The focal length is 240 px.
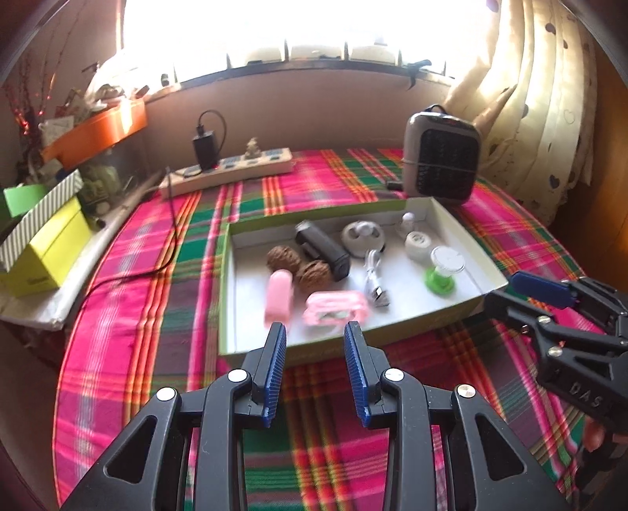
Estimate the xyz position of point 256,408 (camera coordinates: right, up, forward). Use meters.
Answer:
(-0.019, -0.046, 0.067)

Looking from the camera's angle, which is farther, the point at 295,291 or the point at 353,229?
the point at 353,229

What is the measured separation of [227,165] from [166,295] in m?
0.271

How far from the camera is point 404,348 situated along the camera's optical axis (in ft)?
0.562

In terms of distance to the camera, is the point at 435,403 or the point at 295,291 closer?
the point at 435,403

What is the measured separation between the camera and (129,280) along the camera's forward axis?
22.8 cm

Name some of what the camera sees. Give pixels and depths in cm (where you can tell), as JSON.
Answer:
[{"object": "green-footed spool", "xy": [444, 271], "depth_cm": 19.2}, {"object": "grey fan heater", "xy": [442, 161], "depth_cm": 26.9}, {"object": "power strip", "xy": [232, 169], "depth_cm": 37.8}, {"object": "USB cable", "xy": [375, 281]}, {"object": "pink holder", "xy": [338, 309], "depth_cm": 17.1}, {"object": "pink case", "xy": [280, 295], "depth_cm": 18.1}]

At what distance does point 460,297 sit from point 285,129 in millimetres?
515

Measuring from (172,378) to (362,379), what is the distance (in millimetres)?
157

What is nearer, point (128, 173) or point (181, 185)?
point (181, 185)

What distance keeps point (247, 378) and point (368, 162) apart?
0.461 metres

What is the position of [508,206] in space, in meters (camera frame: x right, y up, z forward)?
(0.370, 0.116, 0.338)

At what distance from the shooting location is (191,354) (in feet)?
0.557

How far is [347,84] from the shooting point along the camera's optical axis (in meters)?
0.445

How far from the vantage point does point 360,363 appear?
87 mm

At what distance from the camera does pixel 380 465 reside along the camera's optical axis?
0.111 meters

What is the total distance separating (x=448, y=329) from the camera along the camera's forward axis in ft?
0.583

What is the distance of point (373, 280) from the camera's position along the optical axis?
0.203m
